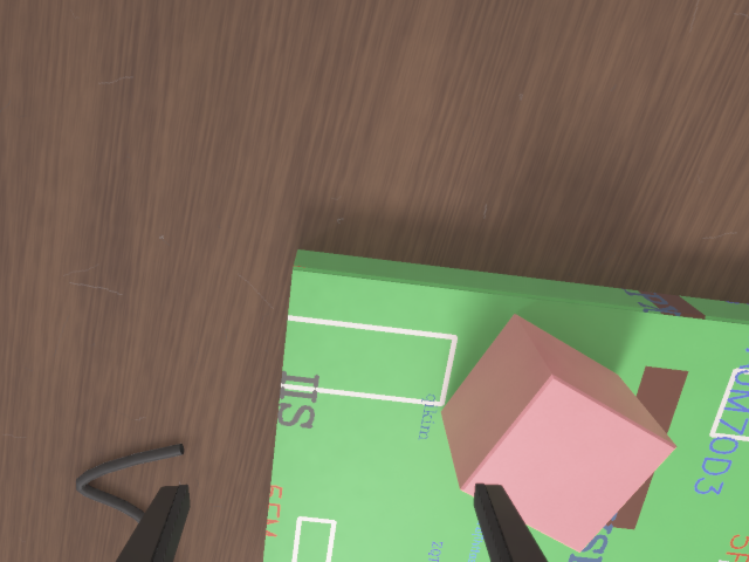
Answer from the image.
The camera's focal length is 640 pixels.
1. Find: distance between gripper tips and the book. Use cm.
6.9 cm
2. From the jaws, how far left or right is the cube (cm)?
right by 5.9 cm
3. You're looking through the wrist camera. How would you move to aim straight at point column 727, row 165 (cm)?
right by 12.8 cm / up by 6.7 cm
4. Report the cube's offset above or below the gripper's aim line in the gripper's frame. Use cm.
up by 0.6 cm
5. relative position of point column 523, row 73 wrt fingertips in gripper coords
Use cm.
right by 6.0 cm / up by 9.5 cm / forward by 7.8 cm
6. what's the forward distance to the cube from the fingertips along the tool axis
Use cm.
1.6 cm
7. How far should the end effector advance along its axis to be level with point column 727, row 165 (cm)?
7.6 cm
